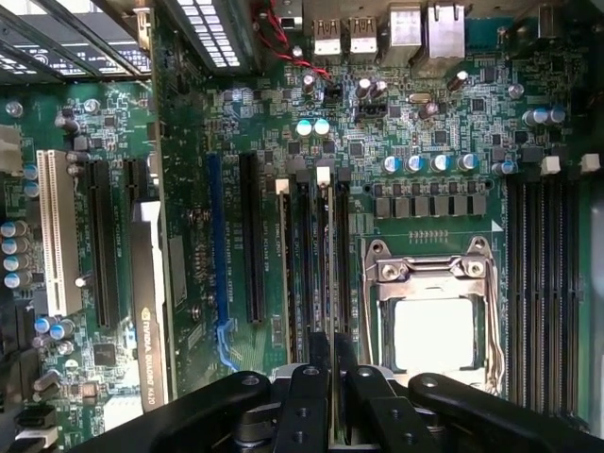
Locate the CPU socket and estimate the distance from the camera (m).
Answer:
(433, 312), 0.199 m

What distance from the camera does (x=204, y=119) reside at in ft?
0.597

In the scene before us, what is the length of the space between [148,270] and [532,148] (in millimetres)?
198

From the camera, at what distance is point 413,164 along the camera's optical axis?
7.59 inches

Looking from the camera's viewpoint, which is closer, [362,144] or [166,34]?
[166,34]

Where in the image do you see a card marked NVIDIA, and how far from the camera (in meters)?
(152, 302), 0.135 meters

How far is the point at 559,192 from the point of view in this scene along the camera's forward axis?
0.650ft

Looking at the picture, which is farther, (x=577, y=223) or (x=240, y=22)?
(x=577, y=223)

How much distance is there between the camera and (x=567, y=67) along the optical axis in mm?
200

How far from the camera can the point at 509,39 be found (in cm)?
19.3

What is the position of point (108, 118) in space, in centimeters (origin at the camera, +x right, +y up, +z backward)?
(-10.4, 6.1, -19.9)

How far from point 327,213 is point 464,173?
0.259 ft

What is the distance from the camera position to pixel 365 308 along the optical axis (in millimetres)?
202

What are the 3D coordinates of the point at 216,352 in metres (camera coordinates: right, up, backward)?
(-0.044, -0.063, -0.191)

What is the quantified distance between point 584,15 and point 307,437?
233 mm

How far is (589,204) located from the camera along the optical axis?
203mm

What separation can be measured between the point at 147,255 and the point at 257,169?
0.083 meters

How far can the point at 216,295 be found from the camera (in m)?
0.196
